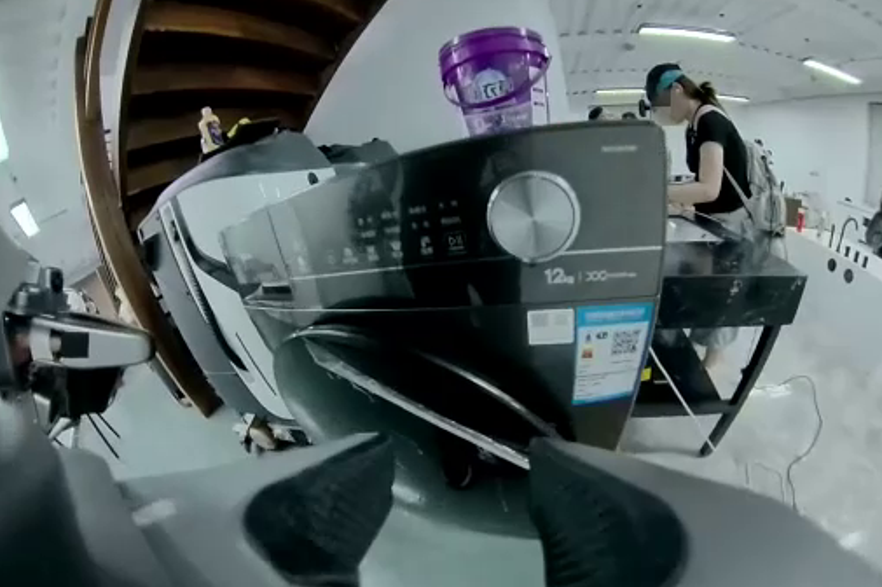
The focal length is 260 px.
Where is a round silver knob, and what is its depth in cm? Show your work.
Pixel: (533, 217)
Edge pixels: (486, 216), (580, 216)
Size in pixels = 580 - 486 = 94 px
Physical size: about 6.6 cm
Distance = focal length * physical size / size in pixels = 260 * 6.6 / 94 = 18.3 cm
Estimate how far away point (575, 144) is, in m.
0.157
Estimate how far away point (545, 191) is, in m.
0.165
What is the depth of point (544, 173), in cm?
16.1
